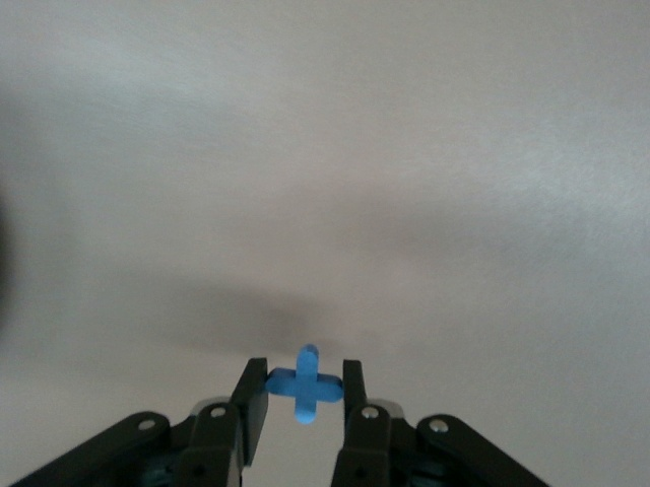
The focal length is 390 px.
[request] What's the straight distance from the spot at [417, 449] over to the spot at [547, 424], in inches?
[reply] That's roughly 5.2 in.
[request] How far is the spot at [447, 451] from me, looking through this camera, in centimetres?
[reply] Looks like 9.9 cm.
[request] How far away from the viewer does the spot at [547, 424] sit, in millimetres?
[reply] Depth: 200 mm.
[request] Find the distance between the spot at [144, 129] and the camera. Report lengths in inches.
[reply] Around 6.9 in.
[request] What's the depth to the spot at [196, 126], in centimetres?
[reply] Somewhere near 17.5 cm.
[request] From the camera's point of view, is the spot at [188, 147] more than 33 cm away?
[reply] no
